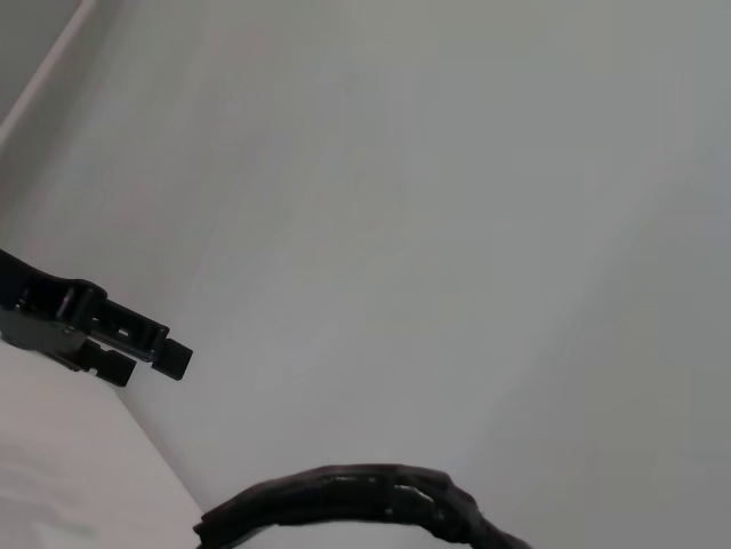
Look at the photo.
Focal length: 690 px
In this image, the depth of point (138,212) is roughly 72.9 centimeters.
The camera is separated from point (601,456) by 36.4 centimeters.
Comparing how far point (384,117) and point (27,469) are from the camera, the nearer is point (27,469).
In camera coordinates, point (490,182) has a depth of 46.5 centimeters.
The camera sees point (141,164) at a depth of 75.8 centimeters.
